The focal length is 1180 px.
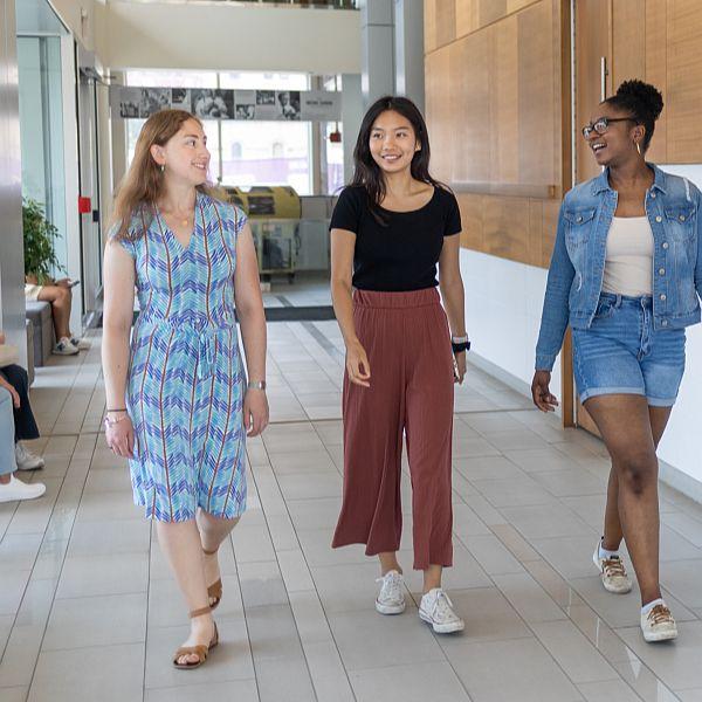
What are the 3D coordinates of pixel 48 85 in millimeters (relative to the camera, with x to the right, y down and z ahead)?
(-2831, -2481, 11062)

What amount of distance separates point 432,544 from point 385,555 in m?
0.22

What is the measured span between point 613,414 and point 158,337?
1.35 metres

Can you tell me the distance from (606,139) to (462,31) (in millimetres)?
5054

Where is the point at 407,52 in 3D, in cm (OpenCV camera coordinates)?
(47, -249, 983)

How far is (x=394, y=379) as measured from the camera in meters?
3.59

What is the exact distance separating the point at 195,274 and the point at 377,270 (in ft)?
2.01

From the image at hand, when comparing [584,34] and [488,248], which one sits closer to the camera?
[584,34]

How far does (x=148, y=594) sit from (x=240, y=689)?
87 cm

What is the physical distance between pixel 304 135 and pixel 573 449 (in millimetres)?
17290

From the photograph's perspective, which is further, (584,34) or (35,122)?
(35,122)

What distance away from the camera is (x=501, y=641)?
349 cm

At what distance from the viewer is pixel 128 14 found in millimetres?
15000

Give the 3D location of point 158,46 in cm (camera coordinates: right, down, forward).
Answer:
(-246, -390, 1512)

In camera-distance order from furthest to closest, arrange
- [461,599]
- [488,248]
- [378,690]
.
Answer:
[488,248] > [461,599] > [378,690]

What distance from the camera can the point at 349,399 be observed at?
3.67 metres

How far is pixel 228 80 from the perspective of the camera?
76.7ft

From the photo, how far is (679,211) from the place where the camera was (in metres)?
3.50

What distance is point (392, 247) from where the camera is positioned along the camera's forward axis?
3.53 metres

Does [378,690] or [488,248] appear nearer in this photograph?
[378,690]

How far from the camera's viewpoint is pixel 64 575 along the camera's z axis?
418 centimetres

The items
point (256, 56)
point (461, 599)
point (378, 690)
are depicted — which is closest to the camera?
point (378, 690)

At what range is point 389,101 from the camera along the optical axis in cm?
356
